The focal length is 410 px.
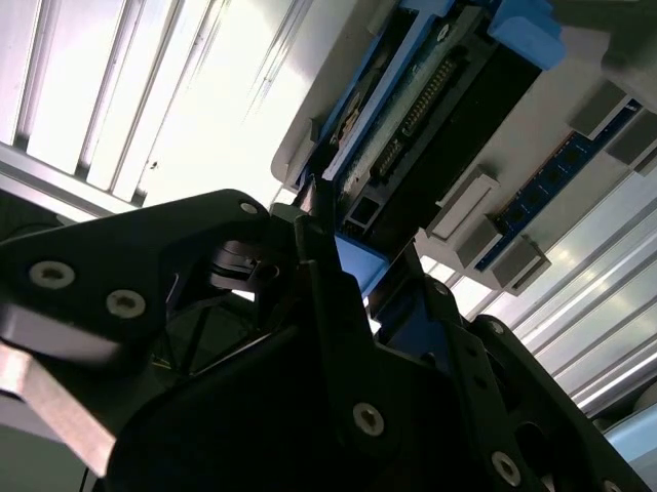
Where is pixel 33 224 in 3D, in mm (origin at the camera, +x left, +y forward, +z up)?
(900, 1237, 59)

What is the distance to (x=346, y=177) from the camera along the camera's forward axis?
140mm

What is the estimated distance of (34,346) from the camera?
0.199 ft

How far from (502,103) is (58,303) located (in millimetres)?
106

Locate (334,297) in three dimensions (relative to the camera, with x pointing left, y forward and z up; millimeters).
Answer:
(-2, 87, -11)

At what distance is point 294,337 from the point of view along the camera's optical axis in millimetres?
82

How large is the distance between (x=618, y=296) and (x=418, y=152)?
323mm

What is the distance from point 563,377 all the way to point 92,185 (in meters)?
0.445

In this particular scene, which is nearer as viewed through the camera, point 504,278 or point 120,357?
point 120,357

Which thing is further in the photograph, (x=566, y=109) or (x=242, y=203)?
(x=566, y=109)

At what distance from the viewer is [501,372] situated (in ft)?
0.348

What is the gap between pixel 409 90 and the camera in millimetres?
120

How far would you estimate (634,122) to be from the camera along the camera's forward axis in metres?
0.252

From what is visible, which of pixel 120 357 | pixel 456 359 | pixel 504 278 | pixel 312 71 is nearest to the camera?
pixel 120 357

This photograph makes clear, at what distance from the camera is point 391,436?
62 millimetres

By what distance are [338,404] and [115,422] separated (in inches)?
1.30

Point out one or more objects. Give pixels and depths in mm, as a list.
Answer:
- disk (410, 114): 115 mm

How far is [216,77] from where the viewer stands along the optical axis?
24.7cm
